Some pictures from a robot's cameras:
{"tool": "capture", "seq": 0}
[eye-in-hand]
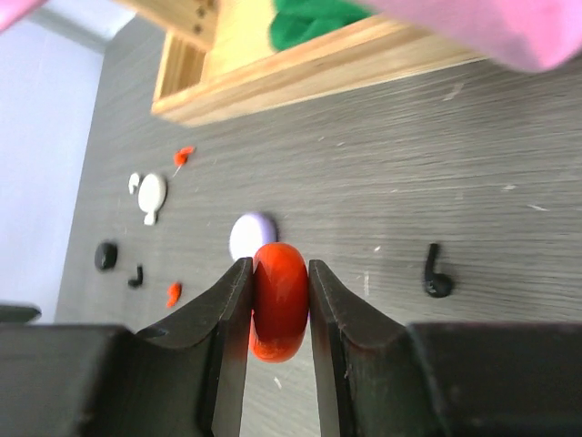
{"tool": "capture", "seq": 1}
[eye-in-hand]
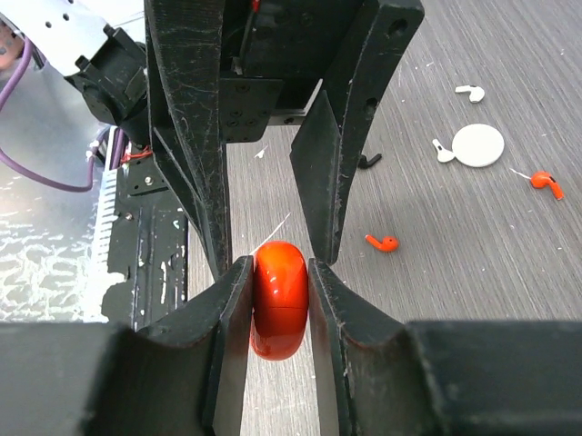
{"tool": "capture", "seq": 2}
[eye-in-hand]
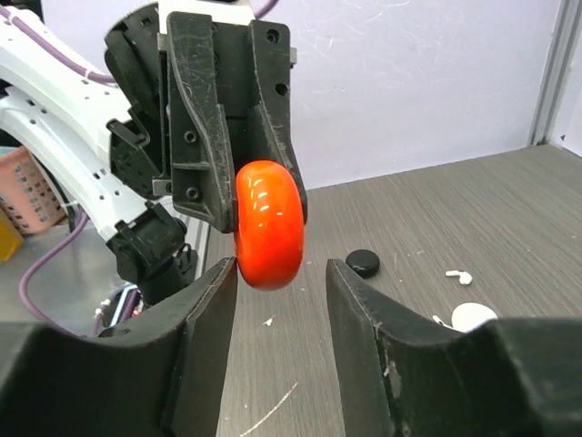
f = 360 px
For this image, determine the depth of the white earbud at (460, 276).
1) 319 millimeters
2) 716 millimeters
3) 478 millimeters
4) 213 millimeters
3

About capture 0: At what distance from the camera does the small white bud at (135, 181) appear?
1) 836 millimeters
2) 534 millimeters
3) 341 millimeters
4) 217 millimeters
2

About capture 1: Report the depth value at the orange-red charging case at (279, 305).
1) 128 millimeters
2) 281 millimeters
1

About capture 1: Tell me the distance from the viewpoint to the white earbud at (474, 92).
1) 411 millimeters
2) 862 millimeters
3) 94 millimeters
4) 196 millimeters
1

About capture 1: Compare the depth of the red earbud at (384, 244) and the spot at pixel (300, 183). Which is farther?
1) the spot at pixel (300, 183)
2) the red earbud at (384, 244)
2

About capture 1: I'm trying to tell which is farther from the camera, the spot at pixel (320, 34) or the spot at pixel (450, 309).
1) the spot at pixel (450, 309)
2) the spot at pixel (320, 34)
1

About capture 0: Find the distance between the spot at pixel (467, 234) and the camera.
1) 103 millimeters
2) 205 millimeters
2

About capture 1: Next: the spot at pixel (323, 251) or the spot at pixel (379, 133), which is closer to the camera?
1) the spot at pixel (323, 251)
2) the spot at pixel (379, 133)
1

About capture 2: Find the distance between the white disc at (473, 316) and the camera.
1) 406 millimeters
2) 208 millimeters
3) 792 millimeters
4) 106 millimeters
1

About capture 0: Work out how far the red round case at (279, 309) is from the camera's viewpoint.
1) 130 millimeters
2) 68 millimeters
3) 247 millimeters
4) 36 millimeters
1

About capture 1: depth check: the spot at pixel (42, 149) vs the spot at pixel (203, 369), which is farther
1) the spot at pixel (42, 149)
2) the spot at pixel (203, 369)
1

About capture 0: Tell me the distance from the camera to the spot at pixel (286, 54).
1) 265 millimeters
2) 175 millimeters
1

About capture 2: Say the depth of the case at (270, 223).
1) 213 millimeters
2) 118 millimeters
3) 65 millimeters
2

